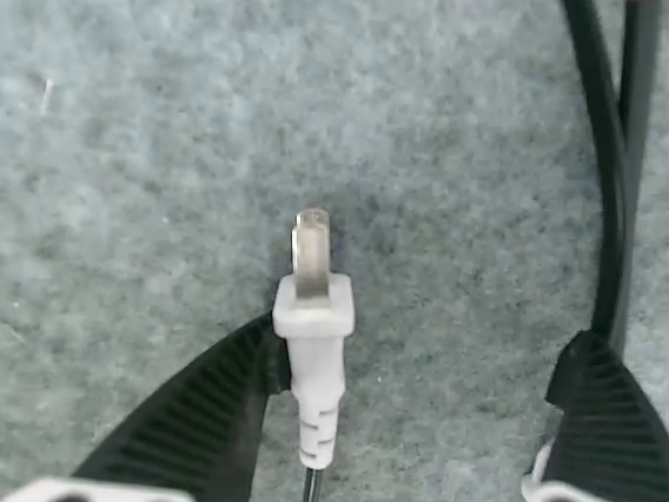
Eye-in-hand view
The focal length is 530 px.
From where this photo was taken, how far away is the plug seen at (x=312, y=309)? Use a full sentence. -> The distance between the camera and the plug seen at (x=312, y=309) comes out to 110 mm.
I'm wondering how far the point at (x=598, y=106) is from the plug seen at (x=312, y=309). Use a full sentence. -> The estimated distance from the point at (x=598, y=106) to the plug seen at (x=312, y=309) is 71 mm.
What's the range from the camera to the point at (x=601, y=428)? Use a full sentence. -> Along the camera's viewing axis, the point at (x=601, y=428) is 94 mm out.
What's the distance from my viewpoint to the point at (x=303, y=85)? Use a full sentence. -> The distance from the camera to the point at (x=303, y=85) is 102 mm.
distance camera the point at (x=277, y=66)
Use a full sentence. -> The camera sees the point at (x=277, y=66) at a depth of 100 mm.
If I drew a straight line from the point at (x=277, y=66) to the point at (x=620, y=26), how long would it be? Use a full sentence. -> Measured in 3D, the distance from the point at (x=277, y=66) to the point at (x=620, y=26) is 66 mm.
